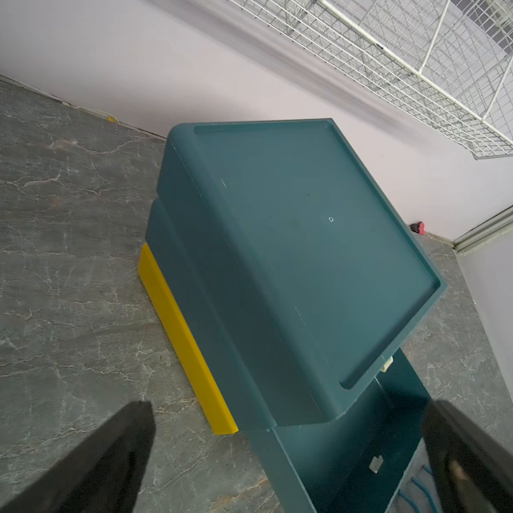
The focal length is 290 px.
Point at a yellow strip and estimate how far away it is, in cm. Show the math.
Position in the image: (172, 319)
Opposite edges: (141, 254), (227, 434)
Size in the image = sqrt((227 - 141)**2 + (434 - 254)**2) = 199 px
Real size ~ 19.7 cm
Depth = focal length * real size / size in the image = 290 * 19.7 / 199 = 28.7 cm
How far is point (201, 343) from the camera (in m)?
0.262
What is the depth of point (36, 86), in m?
0.409
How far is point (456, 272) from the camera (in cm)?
77.5
